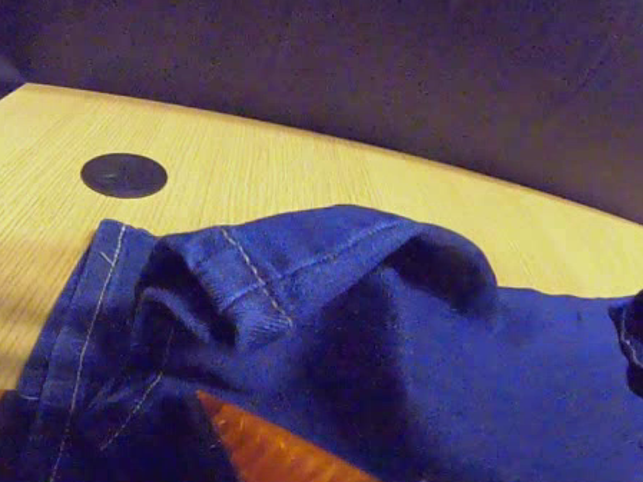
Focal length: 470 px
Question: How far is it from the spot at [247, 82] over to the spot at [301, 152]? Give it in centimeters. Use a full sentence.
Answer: The vector from the spot at [247, 82] to the spot at [301, 152] has a length of 7.5 centimeters.

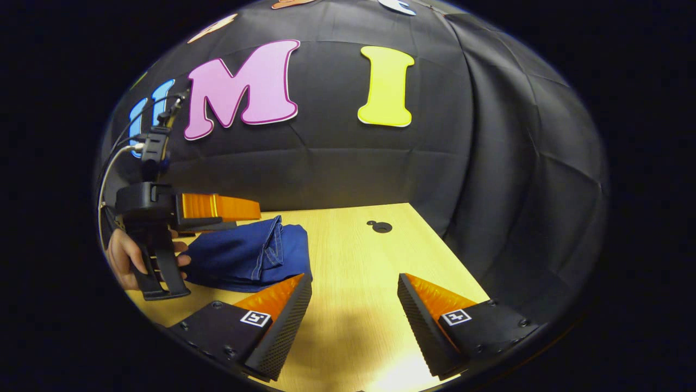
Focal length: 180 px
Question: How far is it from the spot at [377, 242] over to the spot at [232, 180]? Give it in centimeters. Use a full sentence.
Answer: The vector from the spot at [377, 242] to the spot at [232, 180] has a length of 46.2 centimeters.

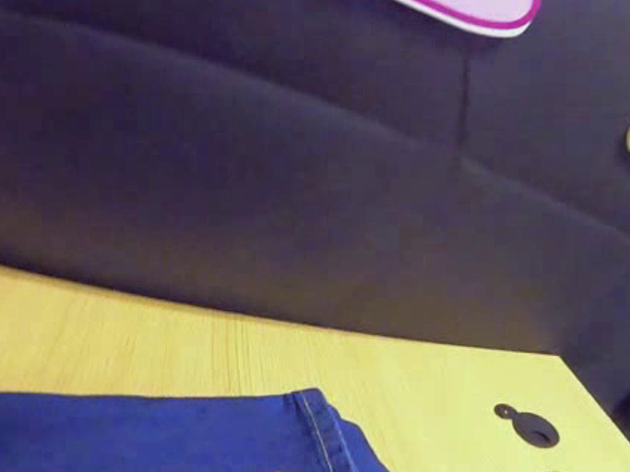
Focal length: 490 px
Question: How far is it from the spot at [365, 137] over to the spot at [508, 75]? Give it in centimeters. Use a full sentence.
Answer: The vector from the spot at [365, 137] to the spot at [508, 75] has a length of 11.2 centimeters.

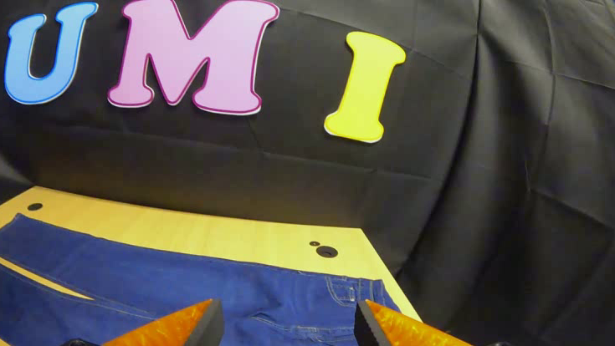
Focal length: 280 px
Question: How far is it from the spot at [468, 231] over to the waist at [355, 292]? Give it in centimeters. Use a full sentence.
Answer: The vector from the spot at [468, 231] to the waist at [355, 292] has a length of 53.0 centimeters.

